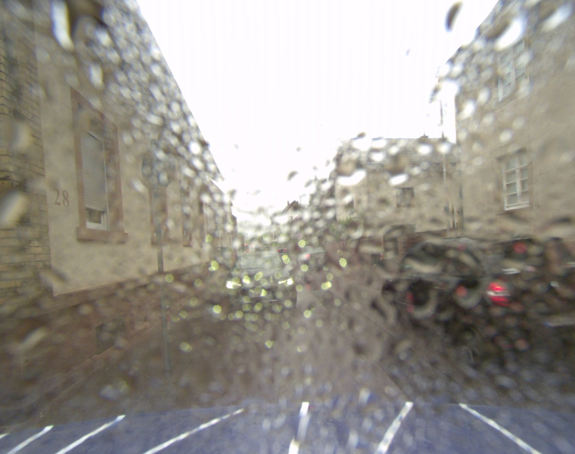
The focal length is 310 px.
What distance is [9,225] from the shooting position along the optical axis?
3176 mm

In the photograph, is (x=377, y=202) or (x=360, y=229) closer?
(x=377, y=202)

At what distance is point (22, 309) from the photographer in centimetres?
320

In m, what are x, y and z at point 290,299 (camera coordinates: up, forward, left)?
(-1.75, 7.24, -0.11)

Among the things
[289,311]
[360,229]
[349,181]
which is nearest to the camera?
[289,311]

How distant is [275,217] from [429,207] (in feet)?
179

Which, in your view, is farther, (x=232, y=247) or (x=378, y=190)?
(x=232, y=247)

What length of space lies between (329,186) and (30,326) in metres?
26.3

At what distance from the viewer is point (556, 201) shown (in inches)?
253

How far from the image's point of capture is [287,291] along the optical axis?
712 cm

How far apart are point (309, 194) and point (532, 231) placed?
23913mm

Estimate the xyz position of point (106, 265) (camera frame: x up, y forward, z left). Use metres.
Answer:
(-0.63, 5.04, 2.84)

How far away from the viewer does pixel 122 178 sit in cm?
594

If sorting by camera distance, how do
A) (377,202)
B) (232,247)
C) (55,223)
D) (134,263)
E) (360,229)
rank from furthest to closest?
(232,247)
(360,229)
(377,202)
(134,263)
(55,223)

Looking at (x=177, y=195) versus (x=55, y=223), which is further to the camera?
(x=177, y=195)

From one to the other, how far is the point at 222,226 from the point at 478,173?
66.1 ft

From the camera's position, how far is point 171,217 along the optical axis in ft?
29.1

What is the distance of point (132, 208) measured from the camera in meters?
6.29

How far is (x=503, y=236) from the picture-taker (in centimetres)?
804

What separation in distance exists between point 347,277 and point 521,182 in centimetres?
783

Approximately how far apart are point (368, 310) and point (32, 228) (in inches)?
251

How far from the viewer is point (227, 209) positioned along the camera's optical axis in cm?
2769

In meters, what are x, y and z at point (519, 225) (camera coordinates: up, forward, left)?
(0.03, 7.45, -5.92)
